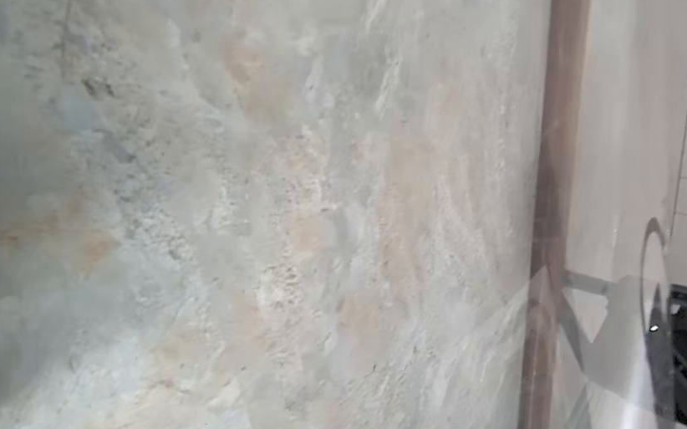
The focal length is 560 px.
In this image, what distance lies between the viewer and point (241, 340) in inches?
5.85

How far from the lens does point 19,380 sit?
107mm

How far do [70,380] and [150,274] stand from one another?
24mm

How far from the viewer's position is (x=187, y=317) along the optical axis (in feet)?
0.439

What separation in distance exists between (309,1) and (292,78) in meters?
0.020

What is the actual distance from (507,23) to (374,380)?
159 mm

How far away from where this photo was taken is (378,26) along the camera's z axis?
17.5 cm

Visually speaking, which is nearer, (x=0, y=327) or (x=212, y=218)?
(x=0, y=327)

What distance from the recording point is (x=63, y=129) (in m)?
0.107

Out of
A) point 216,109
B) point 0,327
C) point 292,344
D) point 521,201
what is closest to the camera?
point 0,327

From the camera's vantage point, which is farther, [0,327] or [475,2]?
[475,2]

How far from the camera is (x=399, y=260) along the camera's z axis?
0.674ft

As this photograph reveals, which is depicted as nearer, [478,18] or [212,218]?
[212,218]

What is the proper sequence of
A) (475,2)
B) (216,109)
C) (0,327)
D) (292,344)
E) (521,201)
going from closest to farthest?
1. (0,327)
2. (216,109)
3. (292,344)
4. (475,2)
5. (521,201)

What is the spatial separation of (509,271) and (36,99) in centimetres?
24.8

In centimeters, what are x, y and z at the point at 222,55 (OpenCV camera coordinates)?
(-2.6, -3.3, 13.1)

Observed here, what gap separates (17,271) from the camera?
0.104 metres

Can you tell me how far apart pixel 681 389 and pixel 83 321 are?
0.323 m

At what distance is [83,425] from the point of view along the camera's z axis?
0.118 metres

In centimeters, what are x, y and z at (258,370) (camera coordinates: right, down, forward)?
(-2.2, 4.0, 15.5)

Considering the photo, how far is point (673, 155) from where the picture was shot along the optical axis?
545mm

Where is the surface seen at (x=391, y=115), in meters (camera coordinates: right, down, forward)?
(0.017, -0.030, 0.188)

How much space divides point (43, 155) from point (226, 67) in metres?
0.043
